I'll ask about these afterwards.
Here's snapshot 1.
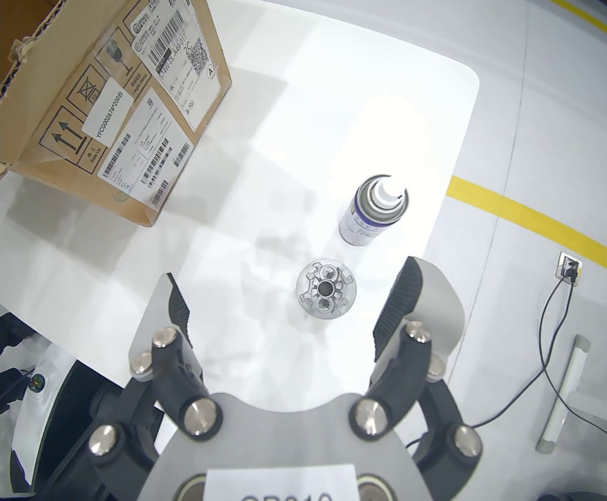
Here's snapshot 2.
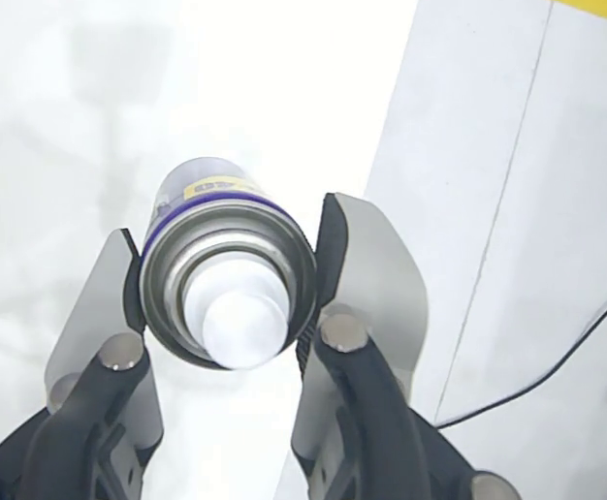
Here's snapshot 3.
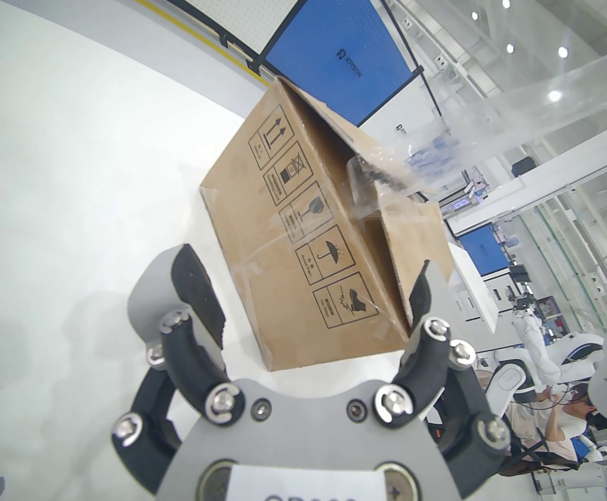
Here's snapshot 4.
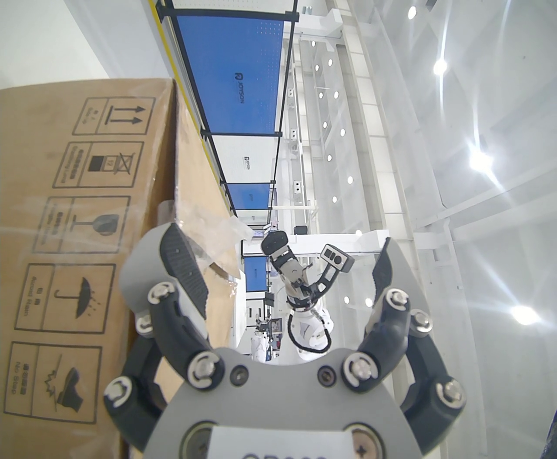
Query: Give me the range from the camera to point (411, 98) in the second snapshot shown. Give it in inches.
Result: 35.3
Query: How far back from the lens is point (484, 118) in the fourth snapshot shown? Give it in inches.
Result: 123.6
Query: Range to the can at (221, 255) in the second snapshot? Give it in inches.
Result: 4.1
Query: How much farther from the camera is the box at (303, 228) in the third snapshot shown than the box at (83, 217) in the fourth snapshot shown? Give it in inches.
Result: 3.2
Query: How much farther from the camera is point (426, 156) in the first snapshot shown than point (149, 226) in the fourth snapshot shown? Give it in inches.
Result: 7.1
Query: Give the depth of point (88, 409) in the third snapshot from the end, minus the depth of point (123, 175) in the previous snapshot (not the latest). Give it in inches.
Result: -5.5
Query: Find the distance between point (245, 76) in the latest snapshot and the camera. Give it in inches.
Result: 85.3
